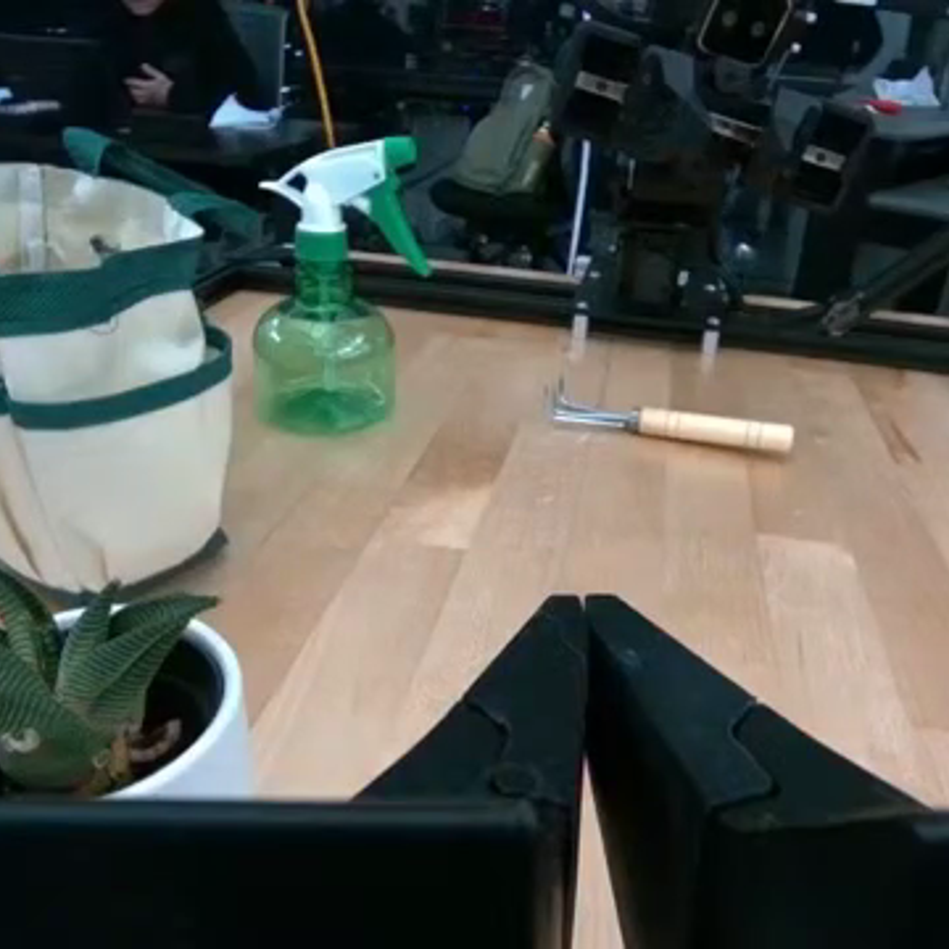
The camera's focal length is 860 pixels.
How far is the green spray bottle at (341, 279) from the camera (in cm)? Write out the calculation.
Actual size ≈ 16.5 cm
Edge pixels: (334, 432), (349, 145)
Size in pixels = √((349 - 334)² + (432 - 145)²) = 287 px
Depth = focal length · actual size / size in pixels = 860 · 16.5 / 287 = 49.4 cm
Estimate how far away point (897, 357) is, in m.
0.713
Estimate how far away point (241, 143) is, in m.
2.125
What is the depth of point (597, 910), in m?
0.253
